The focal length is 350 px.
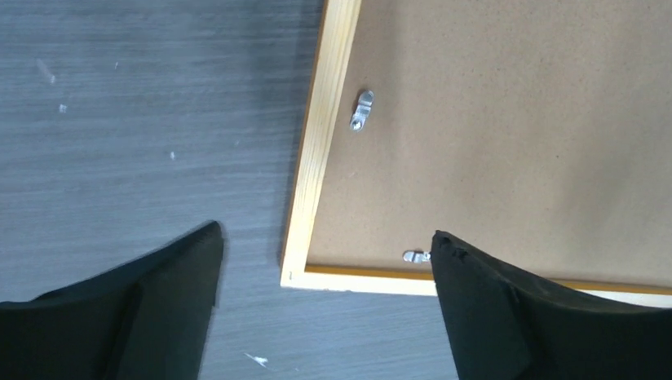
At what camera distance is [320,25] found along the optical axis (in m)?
0.176

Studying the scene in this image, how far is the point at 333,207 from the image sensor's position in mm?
229

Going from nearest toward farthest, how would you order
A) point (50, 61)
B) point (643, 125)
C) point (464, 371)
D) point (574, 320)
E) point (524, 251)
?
point (574, 320) → point (464, 371) → point (50, 61) → point (643, 125) → point (524, 251)

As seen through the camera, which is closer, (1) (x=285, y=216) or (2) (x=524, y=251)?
(1) (x=285, y=216)

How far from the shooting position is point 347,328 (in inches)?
11.37

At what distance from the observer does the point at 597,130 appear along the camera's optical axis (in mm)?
225

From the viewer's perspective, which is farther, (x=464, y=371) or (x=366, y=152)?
(x=366, y=152)

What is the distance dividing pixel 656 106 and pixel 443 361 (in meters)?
0.262

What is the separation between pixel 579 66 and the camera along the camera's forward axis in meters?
0.203

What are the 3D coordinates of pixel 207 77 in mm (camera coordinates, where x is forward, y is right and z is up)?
(182, -66, 58)

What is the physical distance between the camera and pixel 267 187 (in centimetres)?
21.7

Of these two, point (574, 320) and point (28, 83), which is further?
point (28, 83)

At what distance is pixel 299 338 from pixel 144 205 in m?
0.160

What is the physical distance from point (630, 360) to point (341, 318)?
0.814ft

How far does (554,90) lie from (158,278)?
0.748 feet

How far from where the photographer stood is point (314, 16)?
175 millimetres

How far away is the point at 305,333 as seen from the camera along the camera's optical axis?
285mm

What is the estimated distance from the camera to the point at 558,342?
6.5 cm

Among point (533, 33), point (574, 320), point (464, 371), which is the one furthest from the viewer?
point (533, 33)

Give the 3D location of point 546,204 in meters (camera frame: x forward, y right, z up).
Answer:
(0.249, 0.150, -0.010)

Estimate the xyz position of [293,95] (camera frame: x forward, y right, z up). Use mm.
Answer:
(192, -23, 52)

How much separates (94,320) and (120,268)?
3.0cm

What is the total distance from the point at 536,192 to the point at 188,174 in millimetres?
228
